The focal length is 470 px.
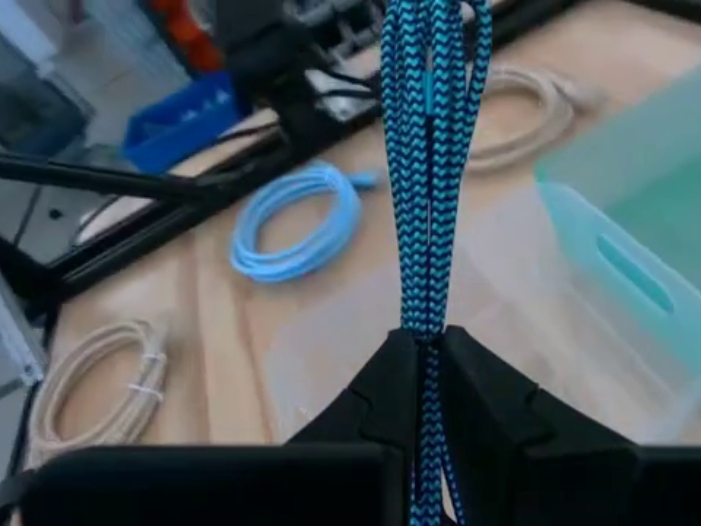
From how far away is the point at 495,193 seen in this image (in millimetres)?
389

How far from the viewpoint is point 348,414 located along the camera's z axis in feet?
0.21

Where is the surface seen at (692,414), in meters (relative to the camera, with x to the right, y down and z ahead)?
(0.177, 0.078, 0.231)

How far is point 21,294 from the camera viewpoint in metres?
0.54

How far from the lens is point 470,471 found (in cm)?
7.5

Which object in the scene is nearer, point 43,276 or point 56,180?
point 56,180

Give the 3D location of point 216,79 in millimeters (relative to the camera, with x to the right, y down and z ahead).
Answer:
(-631, -871, 2282)

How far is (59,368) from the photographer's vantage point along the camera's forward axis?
0.46 metres

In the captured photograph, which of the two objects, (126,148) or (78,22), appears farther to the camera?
(78,22)

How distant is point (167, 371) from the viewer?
0.42m

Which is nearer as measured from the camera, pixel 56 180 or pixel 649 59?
pixel 649 59

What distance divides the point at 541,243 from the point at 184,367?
1.018ft

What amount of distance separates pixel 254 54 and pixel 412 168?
421 mm

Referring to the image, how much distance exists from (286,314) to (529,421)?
351 mm

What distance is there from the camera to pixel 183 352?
42.7 centimetres

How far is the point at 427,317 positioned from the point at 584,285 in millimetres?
244

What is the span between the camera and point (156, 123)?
235.3 centimetres
